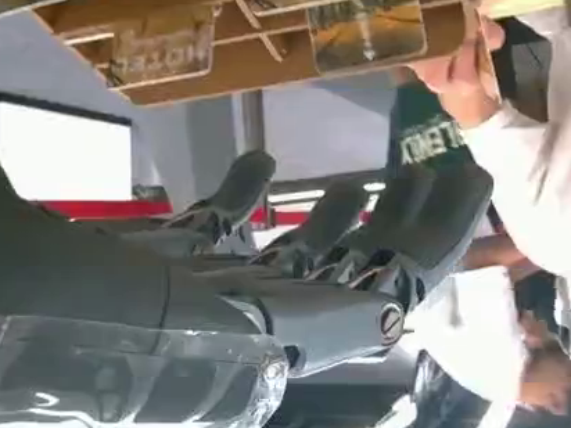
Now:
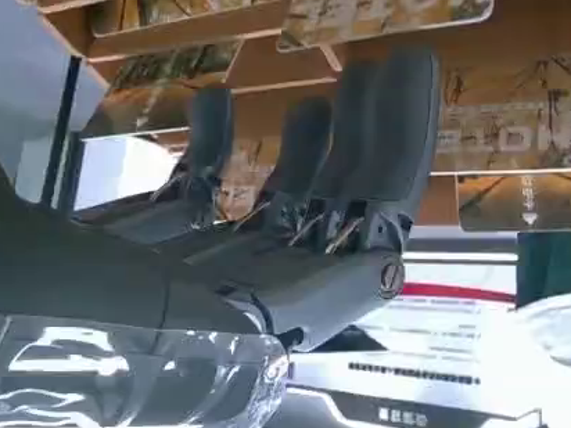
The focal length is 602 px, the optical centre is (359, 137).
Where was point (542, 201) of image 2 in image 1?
[376, 40]
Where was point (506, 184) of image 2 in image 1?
[349, 31]
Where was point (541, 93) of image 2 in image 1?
out of view
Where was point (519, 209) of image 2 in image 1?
[360, 50]
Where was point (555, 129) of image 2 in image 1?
out of view
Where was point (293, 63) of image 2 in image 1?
out of view
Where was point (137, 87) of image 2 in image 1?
out of view
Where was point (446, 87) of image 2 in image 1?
out of view
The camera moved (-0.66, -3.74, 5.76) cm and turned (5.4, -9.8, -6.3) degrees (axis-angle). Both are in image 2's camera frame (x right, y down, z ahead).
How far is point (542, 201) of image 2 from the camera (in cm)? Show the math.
In image 1: (376, 40)
Lens distortion: small
Corrected for the turn = (376, 40) rotated by (-5.4, 9.8, 6.3) degrees = (487, 104)
Parallax in y = 104 - 201 = -97 px
Pixels from centre = 104 - 137 = -33 px
Depth = (focal length · move down - pixels from centre · move ahead) / parallax = (602 · (-3.74) - (-33) · 5.76) / (-97) = (-2251.48 - (-190.08)) / (-97) = -2061.4 / (-97) = 21.3 cm
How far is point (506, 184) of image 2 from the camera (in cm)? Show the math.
In image 1: (349, 31)
Lens distortion: small
Corrected for the turn = (349, 31) rotated by (-5.4, 9.8, 6.3) degrees = (461, 93)
Parallax in y = 93 - 184 = -91 px
Pixels from centre = 93 - 137 = -44 px
Depth = (focal length · move down - pixels from centre · move ahead) / parallax = (602 · (-3.74) - (-44) · 5.76) / (-91) = (-2251.48 - (-253.44)) / (-91) = -1998.04 / (-91) = 22.0 cm
